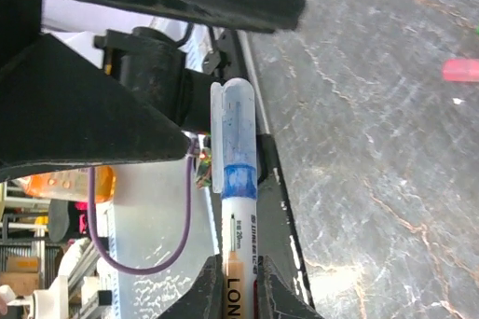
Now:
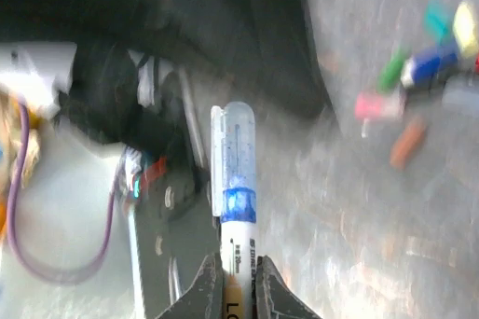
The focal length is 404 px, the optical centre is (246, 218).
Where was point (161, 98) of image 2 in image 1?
[220, 50]
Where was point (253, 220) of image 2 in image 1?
moved
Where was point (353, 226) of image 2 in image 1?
[439, 233]
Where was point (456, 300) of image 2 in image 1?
out of view
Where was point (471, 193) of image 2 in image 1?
out of view
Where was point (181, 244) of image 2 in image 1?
hidden
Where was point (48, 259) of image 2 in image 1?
[148, 222]
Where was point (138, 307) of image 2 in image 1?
hidden
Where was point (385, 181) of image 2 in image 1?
out of view
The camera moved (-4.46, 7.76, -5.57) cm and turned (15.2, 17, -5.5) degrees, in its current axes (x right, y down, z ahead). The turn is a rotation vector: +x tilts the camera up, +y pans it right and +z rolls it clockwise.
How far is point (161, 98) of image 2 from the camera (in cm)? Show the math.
Same point in image 1: (220, 50)
Lens distortion: small
Without the rotation = (220, 50) rotated by (-15.2, -17, 5.5) degrees = (111, 153)
Disparity in y = 153 − 98 = 55 px
Pixels from centre = 153 − 218 = -65 px
Depth = (focal length × move down − pixels from centre × move ahead) ÷ disparity = (404 × 7.76 − (-65) × (-5.57)) ÷ 55 = (3135.04 − 362.05) ÷ 55 = 2772.99 ÷ 55 = 50.4 cm
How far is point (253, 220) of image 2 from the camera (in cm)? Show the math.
Same point in image 1: it moved, so can't triangulate
Estimated depth ≈ 12.9 cm
